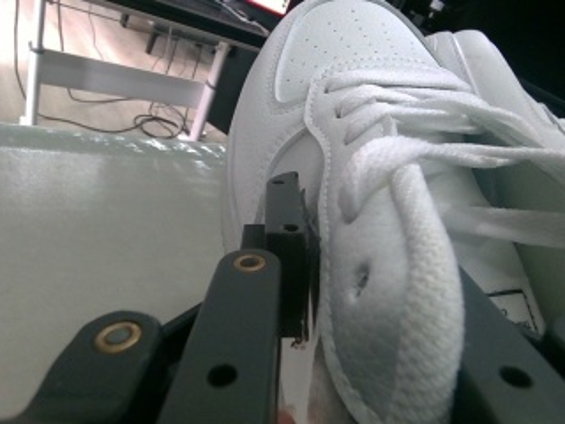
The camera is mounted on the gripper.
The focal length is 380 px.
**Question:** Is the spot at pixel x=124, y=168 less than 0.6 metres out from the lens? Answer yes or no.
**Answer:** Yes

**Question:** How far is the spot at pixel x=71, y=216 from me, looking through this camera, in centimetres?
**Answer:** Around 25 centimetres.

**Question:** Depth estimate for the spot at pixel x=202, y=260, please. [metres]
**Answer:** About 0.27 metres.

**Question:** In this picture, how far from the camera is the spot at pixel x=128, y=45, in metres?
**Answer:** I'd say 2.81 metres.

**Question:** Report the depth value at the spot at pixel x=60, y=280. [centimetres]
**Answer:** About 21 centimetres from the camera.

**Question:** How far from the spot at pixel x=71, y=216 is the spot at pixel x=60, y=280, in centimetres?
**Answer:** approx 5 centimetres

